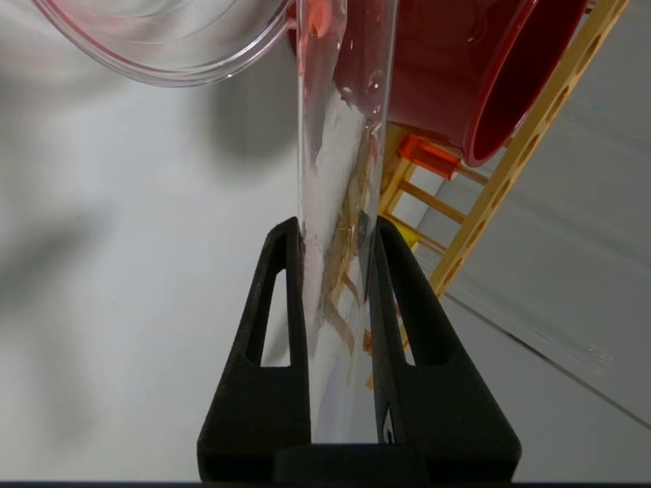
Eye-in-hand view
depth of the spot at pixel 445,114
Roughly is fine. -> 15 cm
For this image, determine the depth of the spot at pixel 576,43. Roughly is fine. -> 25 cm
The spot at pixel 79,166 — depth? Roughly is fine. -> 14 cm
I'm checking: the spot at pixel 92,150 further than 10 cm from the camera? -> yes
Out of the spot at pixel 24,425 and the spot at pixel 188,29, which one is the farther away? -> the spot at pixel 24,425
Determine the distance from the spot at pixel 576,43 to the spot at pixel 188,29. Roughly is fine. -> 21 cm
